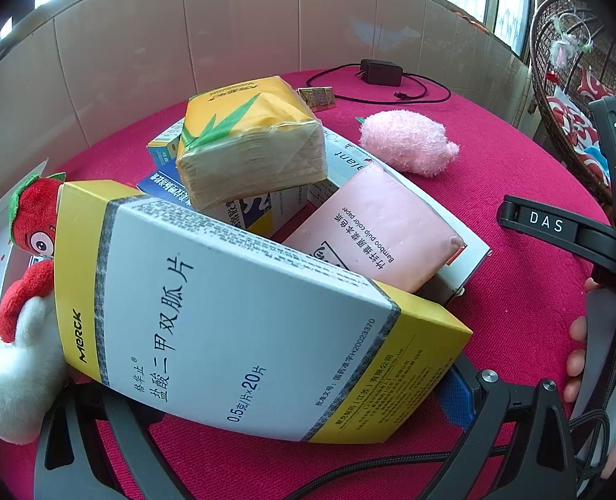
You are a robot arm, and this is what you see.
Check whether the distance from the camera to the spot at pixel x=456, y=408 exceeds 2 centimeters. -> Yes
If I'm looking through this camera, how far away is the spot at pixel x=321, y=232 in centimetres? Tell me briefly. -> I'd say 9.4 centimeters.
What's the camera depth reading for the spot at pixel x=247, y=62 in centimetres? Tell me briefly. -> The camera is 32.9 centimeters from the spot at pixel x=247, y=62.
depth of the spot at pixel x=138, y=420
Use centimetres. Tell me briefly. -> About 4.3 centimeters.
